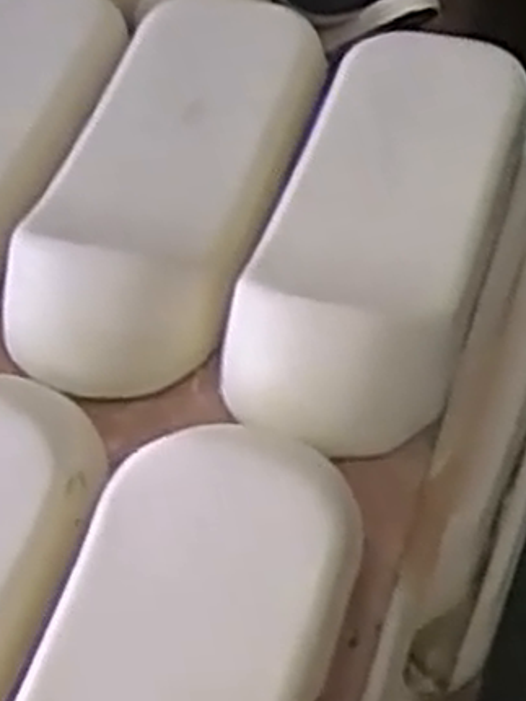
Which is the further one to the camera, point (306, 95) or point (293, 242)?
point (306, 95)

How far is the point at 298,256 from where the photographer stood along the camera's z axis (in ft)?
2.971

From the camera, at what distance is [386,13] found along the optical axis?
123.7 centimetres

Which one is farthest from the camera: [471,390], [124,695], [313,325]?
[471,390]

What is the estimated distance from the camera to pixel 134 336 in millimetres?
881

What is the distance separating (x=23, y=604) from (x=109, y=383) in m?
0.178

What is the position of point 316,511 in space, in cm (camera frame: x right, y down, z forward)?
(3.3, 9.9, 77.7)

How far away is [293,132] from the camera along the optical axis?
1.051 meters

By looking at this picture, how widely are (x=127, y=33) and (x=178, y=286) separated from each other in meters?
0.331

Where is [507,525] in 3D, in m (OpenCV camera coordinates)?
(0.200, 0.143, 1.029)

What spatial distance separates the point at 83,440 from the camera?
2.700ft

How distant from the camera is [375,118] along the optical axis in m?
1.037

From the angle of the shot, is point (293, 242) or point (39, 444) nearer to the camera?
point (39, 444)

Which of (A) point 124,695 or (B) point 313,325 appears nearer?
(A) point 124,695

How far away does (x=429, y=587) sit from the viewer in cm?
91.3

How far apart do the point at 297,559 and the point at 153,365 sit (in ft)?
0.618

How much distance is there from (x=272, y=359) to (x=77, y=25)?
16.15 inches

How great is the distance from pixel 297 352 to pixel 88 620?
0.234 metres

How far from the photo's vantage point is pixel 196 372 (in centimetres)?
89.7

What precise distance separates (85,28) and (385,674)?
0.629 meters

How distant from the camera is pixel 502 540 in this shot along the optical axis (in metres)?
1.017

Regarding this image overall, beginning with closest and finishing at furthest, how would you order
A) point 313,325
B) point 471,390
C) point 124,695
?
1. point 124,695
2. point 313,325
3. point 471,390

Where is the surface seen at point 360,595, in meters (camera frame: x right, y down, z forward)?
(0.061, 0.152, 0.776)
